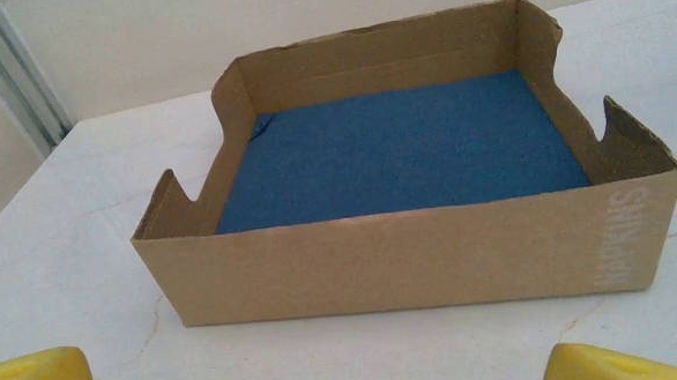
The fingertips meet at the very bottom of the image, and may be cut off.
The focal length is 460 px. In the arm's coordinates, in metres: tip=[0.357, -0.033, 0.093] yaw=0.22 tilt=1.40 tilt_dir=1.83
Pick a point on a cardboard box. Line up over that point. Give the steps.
Cardboard box: pixel (593, 238)
Spot straight below the gripper: below the picture
Gap right in the picture ≈ 0.093 m
Gap up in the picture ≈ 0.068 m
Picture right, in the arm's axes = (cos(yaw), sin(yaw)) = (cos(0.22), sin(0.22)) = (0.976, 0.218)
Picture up, in the arm's axes = (-sin(yaw), cos(yaw)) = (-0.218, 0.976)
Move = gap right * picture right + gap up * picture up = 0.093 * (0.976, 0.218) + 0.068 * (-0.218, 0.976) = (0.076, 0.087) m
New position = tip + move = (0.357, -0.033) + (0.076, 0.087) = (0.433, 0.054) m
Distance to move = sqrt(0.076^2 + 0.087^2) = 0.116 m
Lined up before the move (within 0.02 m)? 0.116 >= 0.02, so no
